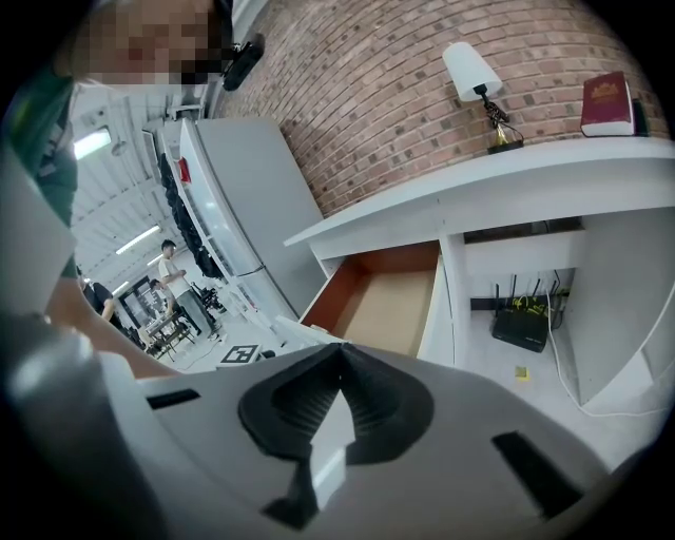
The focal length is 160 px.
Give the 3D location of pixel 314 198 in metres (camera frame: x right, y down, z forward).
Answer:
(-0.172, -0.461, 1.024)

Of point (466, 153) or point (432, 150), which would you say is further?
point (432, 150)

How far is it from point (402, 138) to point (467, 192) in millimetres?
606

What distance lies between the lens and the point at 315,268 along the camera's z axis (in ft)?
2.930

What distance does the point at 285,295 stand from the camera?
74.3 centimetres

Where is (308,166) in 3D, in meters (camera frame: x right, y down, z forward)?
(-0.201, -0.638, 0.903)

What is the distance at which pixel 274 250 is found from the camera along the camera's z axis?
727 millimetres

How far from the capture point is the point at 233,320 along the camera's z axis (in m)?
2.242

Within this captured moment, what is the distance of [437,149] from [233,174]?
2.897 ft

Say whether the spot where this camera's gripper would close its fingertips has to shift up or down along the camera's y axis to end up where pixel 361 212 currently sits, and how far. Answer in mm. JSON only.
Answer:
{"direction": "up", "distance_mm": 127}

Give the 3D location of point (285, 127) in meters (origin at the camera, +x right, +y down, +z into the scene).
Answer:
(-0.358, -0.911, 0.813)

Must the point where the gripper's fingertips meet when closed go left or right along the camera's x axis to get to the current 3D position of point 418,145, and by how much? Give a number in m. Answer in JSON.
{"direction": "right", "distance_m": 0.330}

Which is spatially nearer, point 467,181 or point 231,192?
point 467,181

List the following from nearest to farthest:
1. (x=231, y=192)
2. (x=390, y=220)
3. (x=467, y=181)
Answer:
(x=467, y=181)
(x=390, y=220)
(x=231, y=192)

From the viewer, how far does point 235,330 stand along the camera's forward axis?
1941mm

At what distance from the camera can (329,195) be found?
0.942 m

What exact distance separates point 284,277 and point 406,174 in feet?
2.452

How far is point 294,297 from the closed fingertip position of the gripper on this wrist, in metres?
0.716

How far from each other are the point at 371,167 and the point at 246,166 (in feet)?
2.012

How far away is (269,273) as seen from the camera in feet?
2.295

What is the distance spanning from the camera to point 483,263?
541mm

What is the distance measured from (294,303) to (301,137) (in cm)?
97.3

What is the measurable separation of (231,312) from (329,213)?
208.7 centimetres

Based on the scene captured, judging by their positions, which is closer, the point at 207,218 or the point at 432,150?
the point at 432,150

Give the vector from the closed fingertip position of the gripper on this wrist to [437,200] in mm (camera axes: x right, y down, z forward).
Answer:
(140, -144, 85)

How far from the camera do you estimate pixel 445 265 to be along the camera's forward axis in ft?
0.749

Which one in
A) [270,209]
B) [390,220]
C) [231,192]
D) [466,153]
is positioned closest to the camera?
[390,220]
